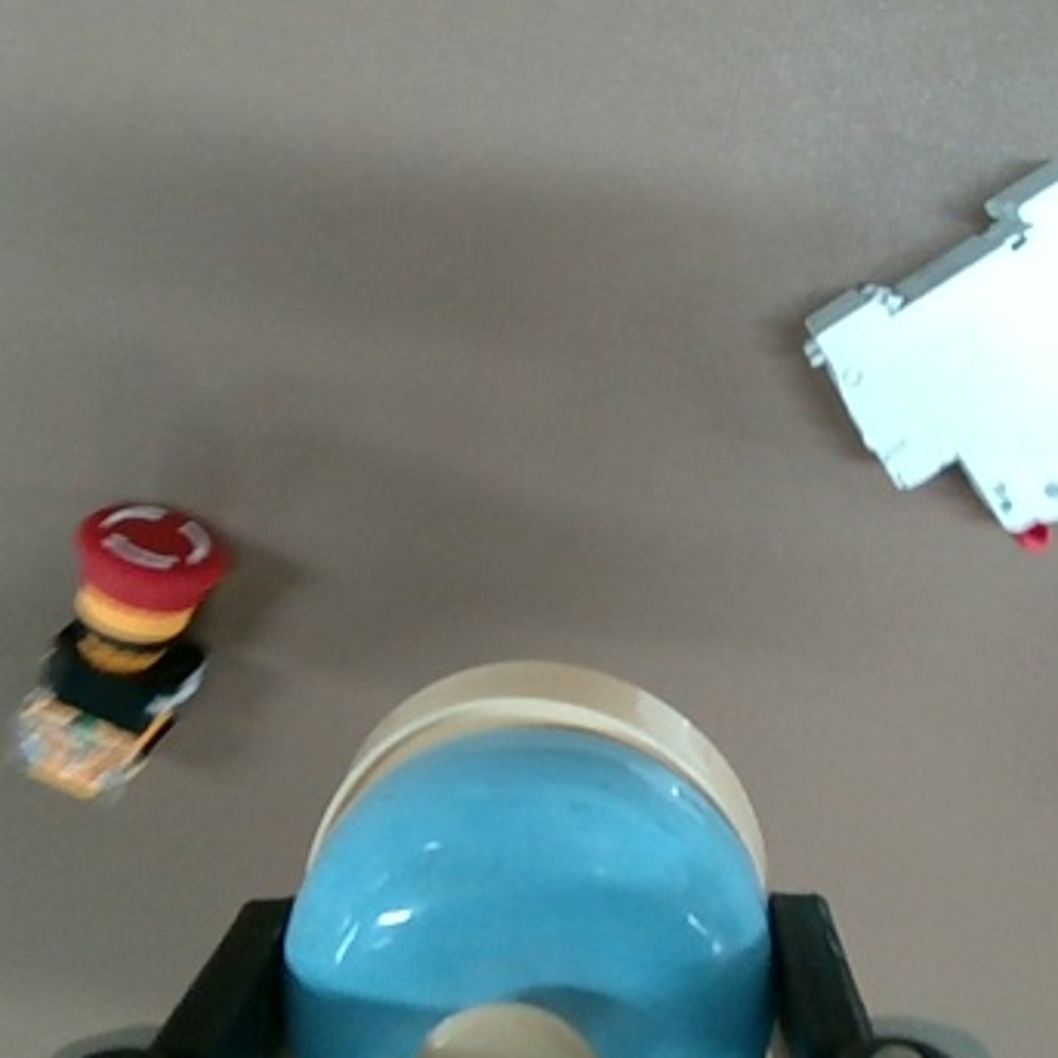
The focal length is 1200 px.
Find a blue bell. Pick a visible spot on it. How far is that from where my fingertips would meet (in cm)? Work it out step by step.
Where the fingertips would meet: at (532, 948), depth ≈ 16.4 cm
Blue bell: at (535, 988), depth ≈ 12.5 cm
Forward = object depth − fingertip depth = 12.5 − 16.4 = -3.9 cm
Right of the fingertips ≈ 0.3 cm
Down from the fingertips ≈ -1.0 cm
Total distance = √(forward² + right² + down²) = √((-3.9)² + 0.3² + (-1.0)²) = 4.0 cm
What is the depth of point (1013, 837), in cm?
34.2
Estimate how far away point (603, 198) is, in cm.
30.2
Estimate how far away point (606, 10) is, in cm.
28.9
